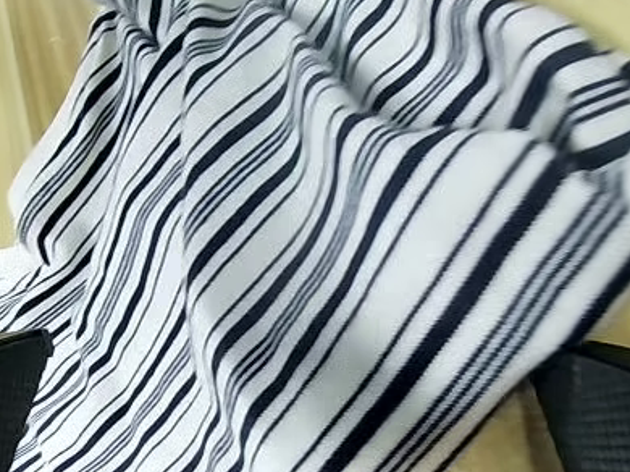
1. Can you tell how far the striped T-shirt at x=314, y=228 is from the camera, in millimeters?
The camera is 120 millimeters from the striped T-shirt at x=314, y=228.
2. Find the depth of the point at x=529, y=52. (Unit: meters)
0.109 meters, roughly.
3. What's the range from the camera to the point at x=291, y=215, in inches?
It's about 5.0 inches away.
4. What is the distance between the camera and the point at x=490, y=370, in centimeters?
8.9 centimeters, roughly.
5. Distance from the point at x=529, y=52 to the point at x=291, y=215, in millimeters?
Looks like 61 millimeters.
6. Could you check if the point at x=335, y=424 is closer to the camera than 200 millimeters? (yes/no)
Yes.
